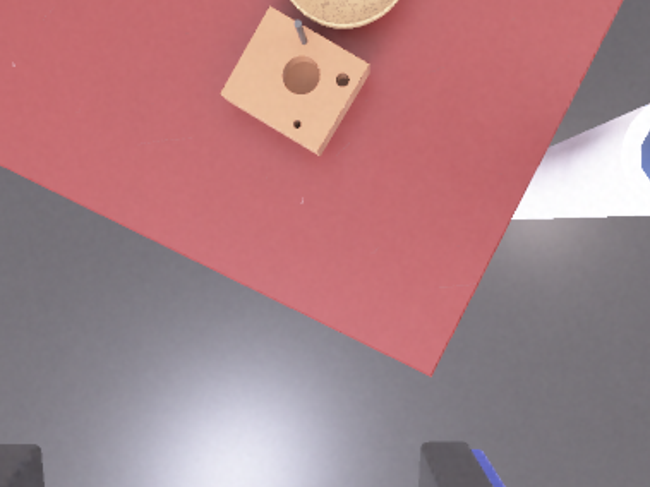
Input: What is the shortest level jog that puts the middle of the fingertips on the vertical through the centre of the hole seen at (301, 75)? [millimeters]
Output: About 167 mm
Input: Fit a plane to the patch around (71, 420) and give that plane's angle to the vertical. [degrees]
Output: About 90 degrees
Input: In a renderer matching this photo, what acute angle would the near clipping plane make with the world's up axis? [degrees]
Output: About 85 degrees
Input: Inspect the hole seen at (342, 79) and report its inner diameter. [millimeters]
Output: About 11 mm
